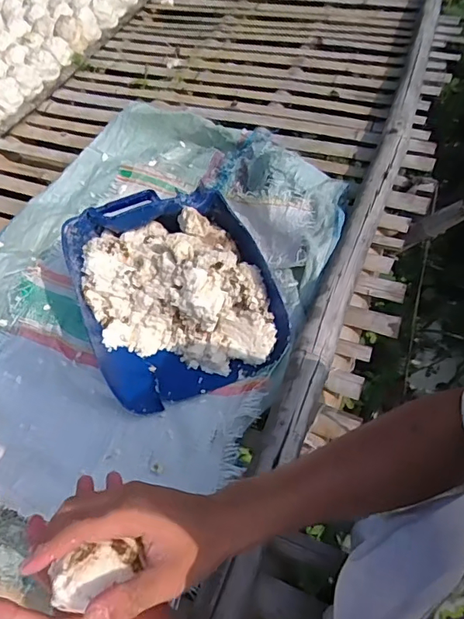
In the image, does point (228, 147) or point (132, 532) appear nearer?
point (132, 532)

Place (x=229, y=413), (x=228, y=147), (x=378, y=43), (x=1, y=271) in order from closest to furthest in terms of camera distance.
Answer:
(x=229, y=413) → (x=1, y=271) → (x=228, y=147) → (x=378, y=43)

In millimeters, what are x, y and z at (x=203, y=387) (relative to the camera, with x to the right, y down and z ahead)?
(-43, 118, 743)

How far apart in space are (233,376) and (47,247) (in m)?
0.48

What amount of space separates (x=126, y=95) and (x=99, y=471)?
987 mm

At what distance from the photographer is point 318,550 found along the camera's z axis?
0.59m

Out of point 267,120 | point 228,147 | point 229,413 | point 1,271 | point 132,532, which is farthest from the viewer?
point 267,120

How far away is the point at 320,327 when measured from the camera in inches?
27.34

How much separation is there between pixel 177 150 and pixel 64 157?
11.40 inches

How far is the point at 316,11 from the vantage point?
4.611ft

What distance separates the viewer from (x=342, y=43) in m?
1.29

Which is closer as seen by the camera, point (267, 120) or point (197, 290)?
point (197, 290)

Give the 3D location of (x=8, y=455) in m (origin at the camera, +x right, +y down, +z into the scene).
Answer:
(-0.313, 0.205, 0.689)

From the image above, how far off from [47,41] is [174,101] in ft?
1.45

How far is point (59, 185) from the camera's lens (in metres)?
1.06

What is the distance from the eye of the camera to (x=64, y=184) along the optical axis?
3.490 ft

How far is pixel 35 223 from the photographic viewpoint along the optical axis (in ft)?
3.32

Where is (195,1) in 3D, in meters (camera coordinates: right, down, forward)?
(-0.116, -0.991, 1.577)

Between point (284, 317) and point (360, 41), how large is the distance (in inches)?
36.08

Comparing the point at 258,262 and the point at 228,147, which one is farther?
the point at 228,147

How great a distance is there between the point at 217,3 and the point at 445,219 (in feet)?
3.84

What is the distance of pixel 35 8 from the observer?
1444mm

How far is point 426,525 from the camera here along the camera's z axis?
1.222 ft
